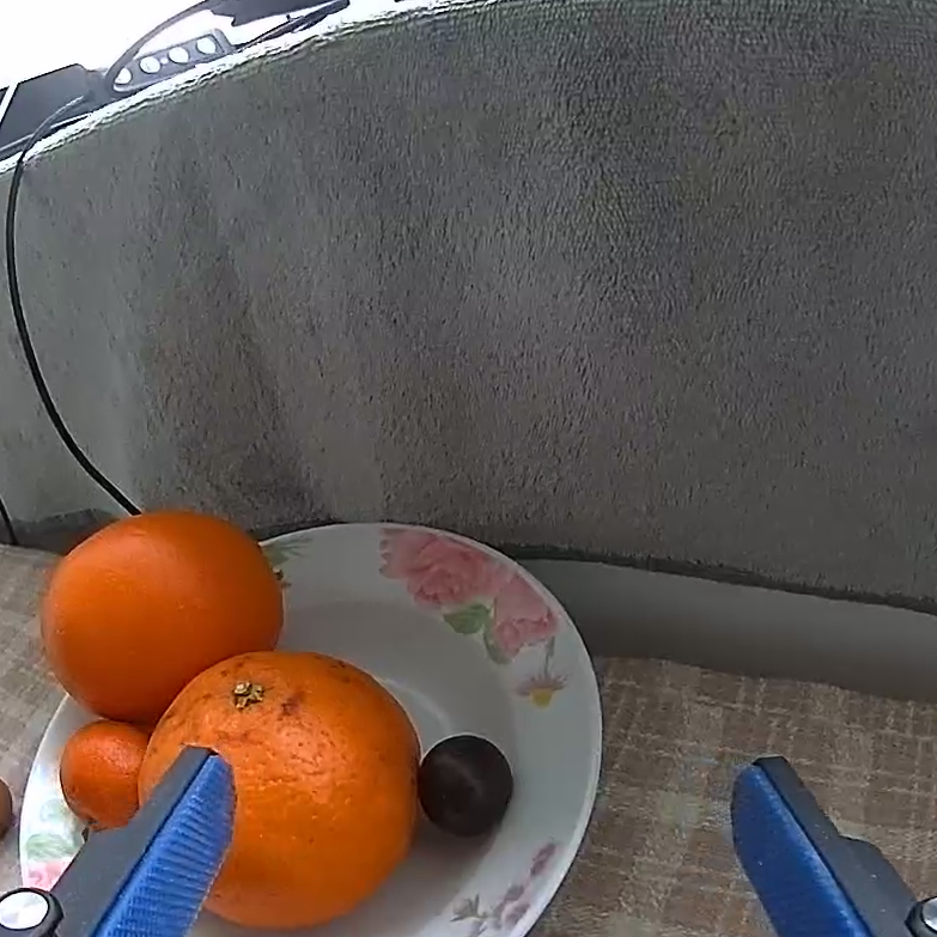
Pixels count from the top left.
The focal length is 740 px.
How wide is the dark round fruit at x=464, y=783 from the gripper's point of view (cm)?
approx. 2.4 cm
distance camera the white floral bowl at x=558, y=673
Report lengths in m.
approx. 0.194 m
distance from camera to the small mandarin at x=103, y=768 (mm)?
approx. 179 mm
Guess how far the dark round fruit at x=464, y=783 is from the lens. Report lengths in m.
approx. 0.173 m
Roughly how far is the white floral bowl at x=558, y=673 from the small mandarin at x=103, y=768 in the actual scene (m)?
approx. 0.128 m
